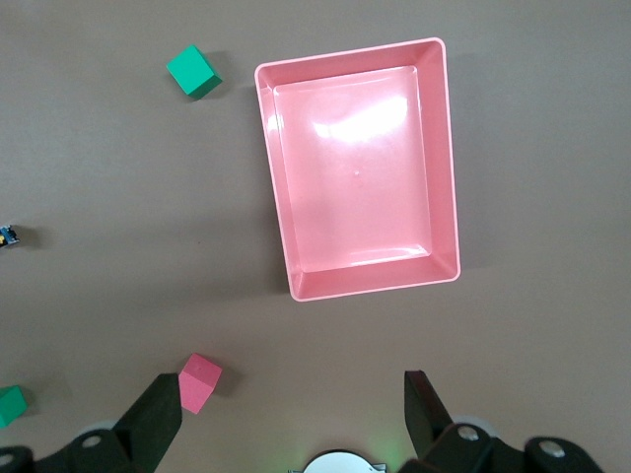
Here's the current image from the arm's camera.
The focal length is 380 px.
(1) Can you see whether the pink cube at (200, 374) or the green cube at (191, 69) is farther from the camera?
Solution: the pink cube
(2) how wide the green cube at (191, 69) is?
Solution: That'd be about 51 millimeters.
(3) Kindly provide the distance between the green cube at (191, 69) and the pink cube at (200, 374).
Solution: About 479 millimeters, straight-line.
